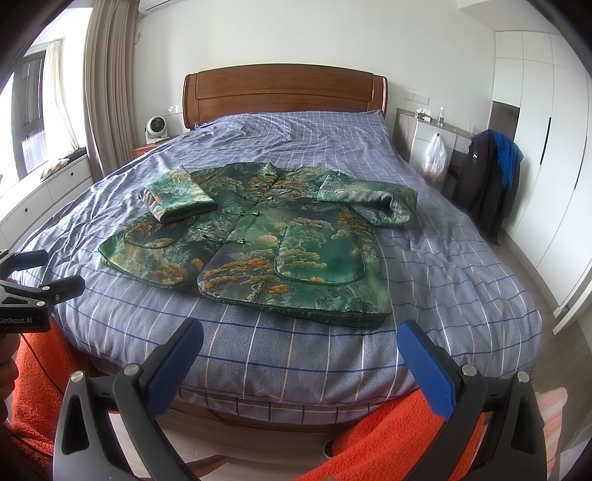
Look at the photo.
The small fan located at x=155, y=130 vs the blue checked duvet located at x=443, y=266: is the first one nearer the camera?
No
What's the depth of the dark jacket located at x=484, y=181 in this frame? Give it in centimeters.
The dark jacket located at x=484, y=181 sits about 132.5cm away.
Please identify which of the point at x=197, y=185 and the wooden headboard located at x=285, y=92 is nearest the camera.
The point at x=197, y=185, it seems.
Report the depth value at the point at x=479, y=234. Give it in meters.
It's about 0.488m away.
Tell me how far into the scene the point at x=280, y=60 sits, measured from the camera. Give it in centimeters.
Looks like 156.3cm.
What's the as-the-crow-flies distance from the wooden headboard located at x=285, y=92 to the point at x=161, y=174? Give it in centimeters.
Best guess: 150.7cm.
